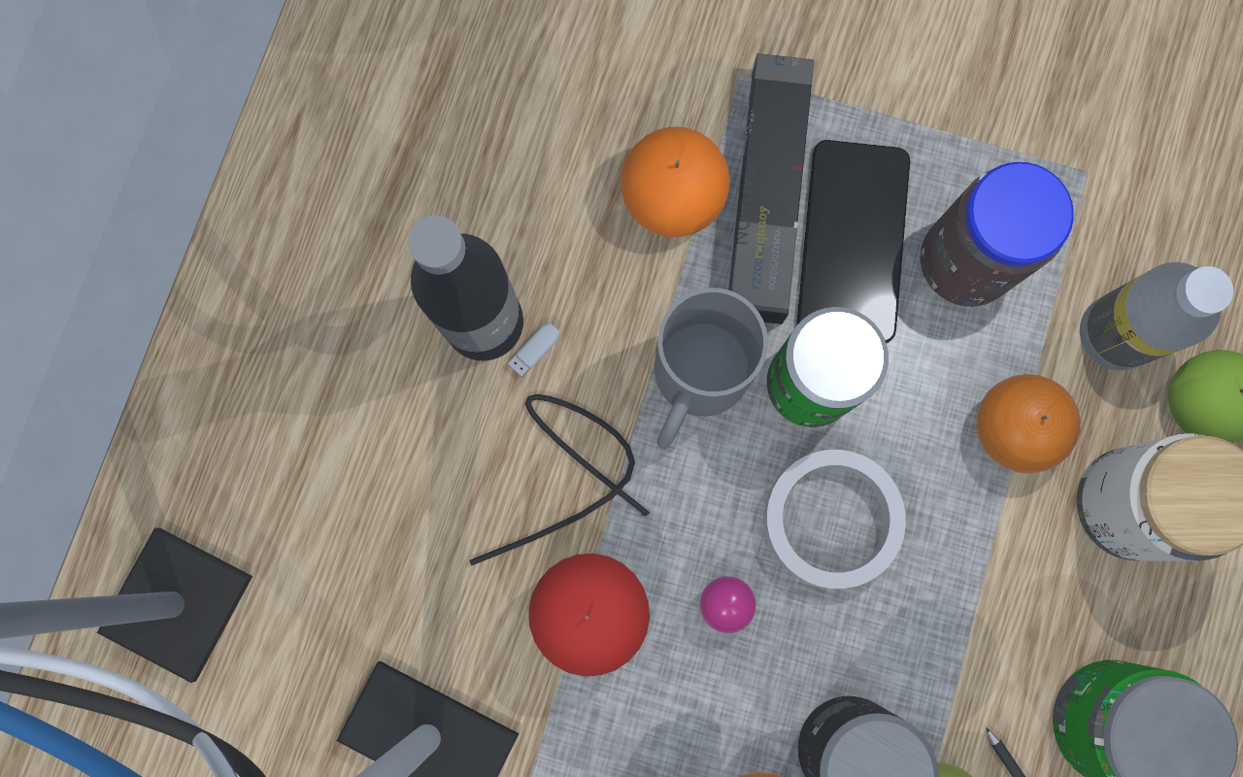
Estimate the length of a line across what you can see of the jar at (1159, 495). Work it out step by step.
Physical size ≈ 7.8 cm
Endpoints: (1159, 439), (1159, 559)
Size in pixels = 559 − 439 = 120 px
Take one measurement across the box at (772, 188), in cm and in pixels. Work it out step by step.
Physical size ≈ 4.4 cm
Endpoints: (740, 185), (800, 192)
Size in pixels = √((800 − 740)² + (192 − 185)²) = 60 px
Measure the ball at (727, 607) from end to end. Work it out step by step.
Physical size ≈ 3.9 cm
Endpoints: (727, 576), (727, 632)
Size in pixels = 632 − 576 = 56 px
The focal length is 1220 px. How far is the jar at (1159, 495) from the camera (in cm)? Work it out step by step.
Distance = focal length × physical size ÷ size in pixels = 1220 × 7.8 ÷ 120 = 79.3 cm
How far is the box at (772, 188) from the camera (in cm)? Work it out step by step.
Distance = focal length × physical size ÷ size in pixels = 1220 × 4.4 ÷ 60 = 89.5 cm
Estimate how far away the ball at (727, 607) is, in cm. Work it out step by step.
Distance = focal length × physical size ÷ size in pixels = 1220 × 3.9 ÷ 56 = 85.0 cm
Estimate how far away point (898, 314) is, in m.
0.912
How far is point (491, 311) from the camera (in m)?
0.776
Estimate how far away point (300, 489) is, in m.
0.898
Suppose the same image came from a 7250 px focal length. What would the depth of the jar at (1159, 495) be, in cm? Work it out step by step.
Distance = focal length × physical size ÷ size in pixels = 7250 × 7.8 ÷ 120 = 471.2 cm
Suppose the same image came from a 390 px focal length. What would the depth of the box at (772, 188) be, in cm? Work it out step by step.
Distance = focal length × physical size ÷ size in pixels = 390 × 4.4 ÷ 60 = 28.6 cm
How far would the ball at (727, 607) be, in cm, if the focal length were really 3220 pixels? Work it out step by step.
Distance = focal length × physical size ÷ size in pixels = 3220 × 3.9 ÷ 56 = 224.2 cm
